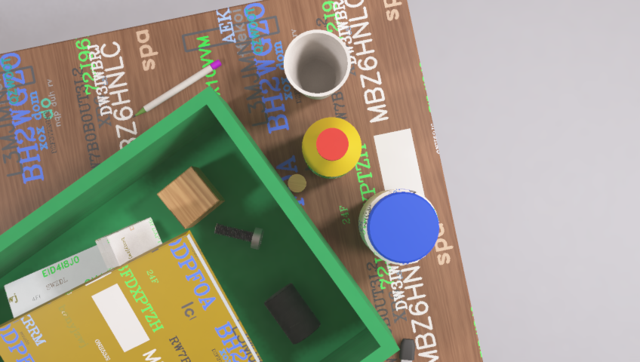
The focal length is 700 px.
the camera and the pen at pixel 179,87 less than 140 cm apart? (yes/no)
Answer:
yes
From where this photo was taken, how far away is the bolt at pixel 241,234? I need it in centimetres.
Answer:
74.6 cm
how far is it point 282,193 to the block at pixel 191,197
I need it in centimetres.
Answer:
12.1 cm
